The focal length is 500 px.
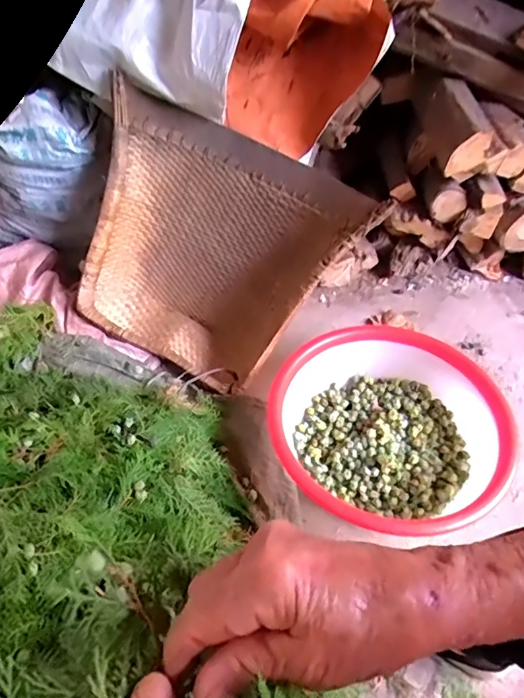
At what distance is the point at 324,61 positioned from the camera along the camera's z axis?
797 mm

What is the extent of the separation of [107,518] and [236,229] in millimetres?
533

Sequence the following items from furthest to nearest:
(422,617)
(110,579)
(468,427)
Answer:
(468,427)
(110,579)
(422,617)

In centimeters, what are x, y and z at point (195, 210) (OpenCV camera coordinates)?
(-12.2, -25.5, 90.9)

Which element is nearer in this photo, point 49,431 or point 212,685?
point 212,685

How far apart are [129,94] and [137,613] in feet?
2.665

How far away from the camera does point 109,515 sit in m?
0.612

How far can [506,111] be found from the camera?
94.3cm

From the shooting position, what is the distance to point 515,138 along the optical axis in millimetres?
915

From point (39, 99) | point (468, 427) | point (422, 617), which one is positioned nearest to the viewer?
point (422, 617)

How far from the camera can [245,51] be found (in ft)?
2.675

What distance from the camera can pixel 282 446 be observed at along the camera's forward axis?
27.75 inches

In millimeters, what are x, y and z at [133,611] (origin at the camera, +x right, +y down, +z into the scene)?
(-61, 124, 235)

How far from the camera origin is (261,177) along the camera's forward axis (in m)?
0.846

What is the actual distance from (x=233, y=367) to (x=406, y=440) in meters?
0.334

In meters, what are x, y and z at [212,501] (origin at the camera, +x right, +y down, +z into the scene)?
(-0.071, 0.219, 0.713)

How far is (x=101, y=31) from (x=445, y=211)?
68.2cm

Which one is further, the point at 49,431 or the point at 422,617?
the point at 49,431

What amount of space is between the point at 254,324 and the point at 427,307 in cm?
37.2

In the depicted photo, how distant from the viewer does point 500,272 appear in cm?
106.7

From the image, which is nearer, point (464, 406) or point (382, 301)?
point (464, 406)

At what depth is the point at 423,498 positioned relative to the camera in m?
0.740

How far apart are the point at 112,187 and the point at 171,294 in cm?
22.5
